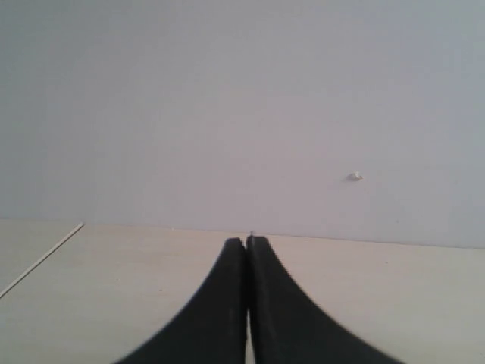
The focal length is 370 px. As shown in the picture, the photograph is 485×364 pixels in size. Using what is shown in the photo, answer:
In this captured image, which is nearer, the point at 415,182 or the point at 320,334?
the point at 320,334

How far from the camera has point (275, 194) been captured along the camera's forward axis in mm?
694

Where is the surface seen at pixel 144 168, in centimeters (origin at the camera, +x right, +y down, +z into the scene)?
(-18.2, 0.5, 70.2)

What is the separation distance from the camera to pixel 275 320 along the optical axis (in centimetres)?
7.1

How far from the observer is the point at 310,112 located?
2.076 ft

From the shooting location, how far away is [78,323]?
472 mm

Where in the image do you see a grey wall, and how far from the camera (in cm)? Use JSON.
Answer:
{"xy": [242, 99], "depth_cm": 63.6}

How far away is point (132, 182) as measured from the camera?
0.71 meters

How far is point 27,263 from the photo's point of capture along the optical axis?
61.0 centimetres

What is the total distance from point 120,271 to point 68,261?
10.0 cm

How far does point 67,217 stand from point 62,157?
12.8cm

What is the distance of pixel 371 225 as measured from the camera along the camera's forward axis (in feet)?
2.28

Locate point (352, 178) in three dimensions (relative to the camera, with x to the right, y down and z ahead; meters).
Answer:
(0.198, 0.024, 0.667)

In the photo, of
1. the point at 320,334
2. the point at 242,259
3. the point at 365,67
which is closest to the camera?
the point at 320,334

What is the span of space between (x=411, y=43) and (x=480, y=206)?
314 mm

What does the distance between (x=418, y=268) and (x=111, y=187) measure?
0.56 meters

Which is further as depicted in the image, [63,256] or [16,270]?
[63,256]

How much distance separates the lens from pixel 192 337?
66 millimetres
